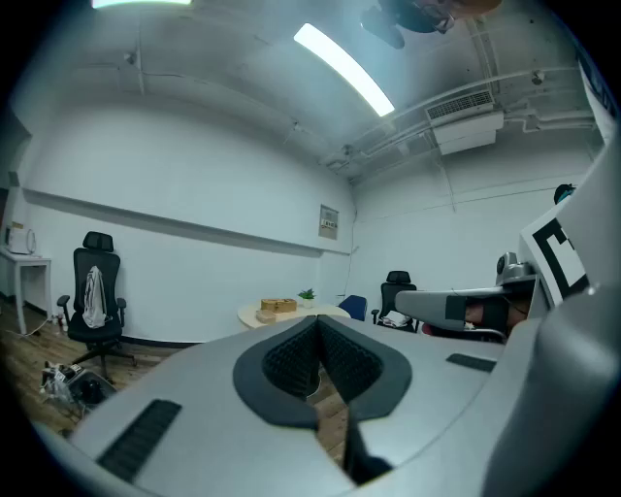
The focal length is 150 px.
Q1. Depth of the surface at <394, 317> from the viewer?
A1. about 5.4 ft

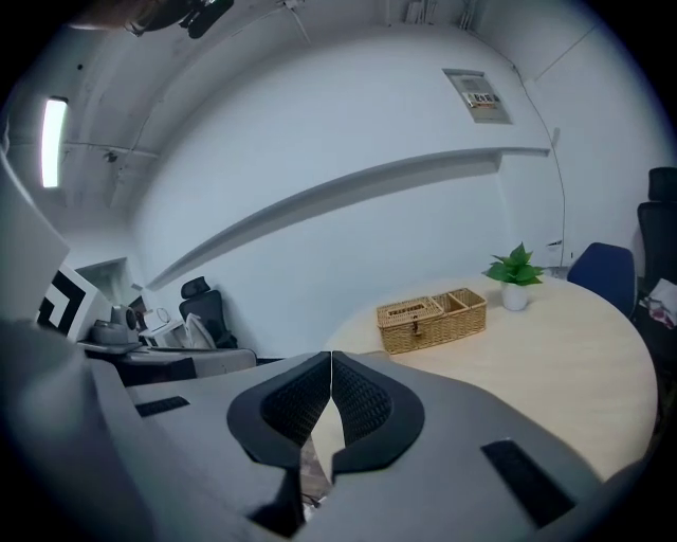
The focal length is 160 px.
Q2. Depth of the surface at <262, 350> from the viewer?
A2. about 5.0 ft

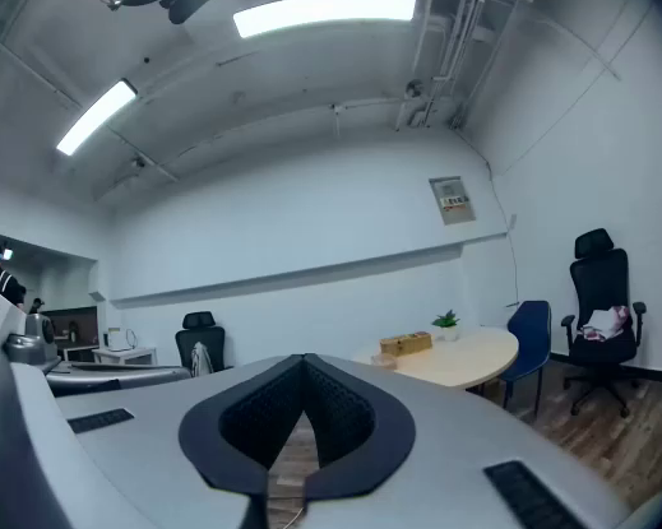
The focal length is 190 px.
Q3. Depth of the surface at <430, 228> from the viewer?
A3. about 6.0 ft

